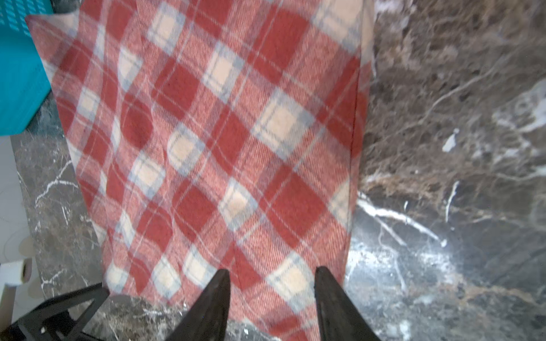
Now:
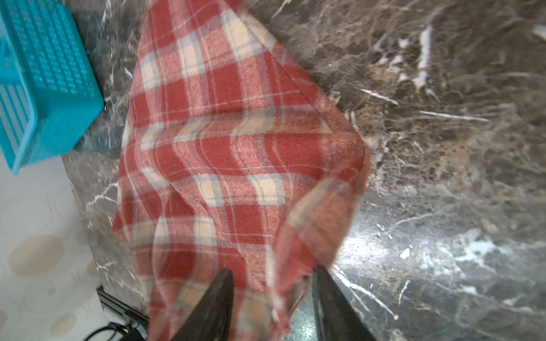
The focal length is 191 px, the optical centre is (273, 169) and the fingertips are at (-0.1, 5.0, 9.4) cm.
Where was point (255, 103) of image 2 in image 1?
out of view
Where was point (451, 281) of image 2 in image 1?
[518, 165]
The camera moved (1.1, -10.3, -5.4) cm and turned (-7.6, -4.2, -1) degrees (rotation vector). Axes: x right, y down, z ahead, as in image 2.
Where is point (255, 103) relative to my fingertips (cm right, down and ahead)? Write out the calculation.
In image 1: out of view, so can't triangulate
Depth ≈ 20.5 cm
Right of the camera ≈ -1.9 cm
Down from the camera ≈ -6.6 cm
Offset = (right, down, depth) - fingertips = (-1.9, -6.6, 20.5) - (-0.1, 5.0, 9.4) = (-1.8, -11.6, 11.1) cm
Would closing now pinch that exact spot? no
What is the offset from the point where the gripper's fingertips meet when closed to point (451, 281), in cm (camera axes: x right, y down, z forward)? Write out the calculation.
In image 1: (518, 165)
Lens distortion: small
Corrected for the turn = (518, 165) rotated by (7.6, 4.2, 1) degrees = (562, 143)
Shift in y = 143 - 281 = -138 px
Pixels from centre = 143 - 169 = -26 px
Depth = (focal length * move down - pixels from centre * move ahead) / shift = (191 * (-10.3) - (-26) * (-5.4)) / (-138) = (-1967.3 - 140.4) / (-138) = -2107.7 / (-138) = 15.3 cm
Right of the camera ≈ 14.4 cm
Down from the camera ≈ 8.4 cm
Offset = (right, down, depth) - fingertips = (14.4, 8.4, 15.3) - (-0.1, 5.0, 9.4) = (14.5, 3.4, 5.9) cm
Would closing now pinch that exact spot? no
